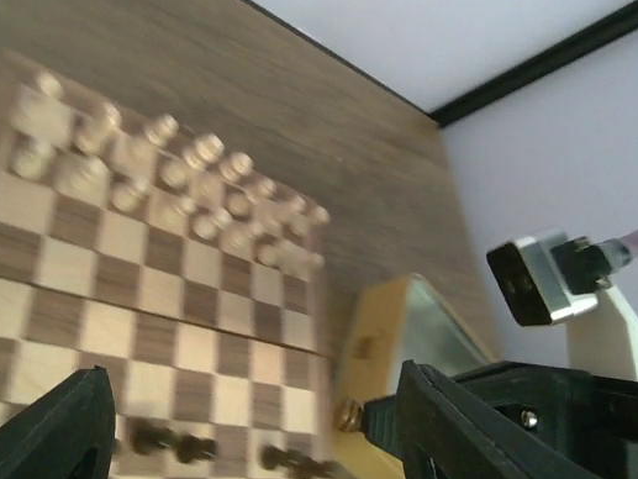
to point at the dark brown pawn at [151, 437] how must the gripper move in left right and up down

Left 5.6 centimeters; down 14.8 centimeters.

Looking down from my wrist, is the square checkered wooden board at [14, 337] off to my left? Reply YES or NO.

YES.

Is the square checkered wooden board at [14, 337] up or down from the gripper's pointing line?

Down.

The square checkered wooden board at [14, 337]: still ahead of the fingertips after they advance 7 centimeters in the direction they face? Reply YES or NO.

YES.

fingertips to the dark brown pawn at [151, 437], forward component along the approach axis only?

11.7 centimeters.

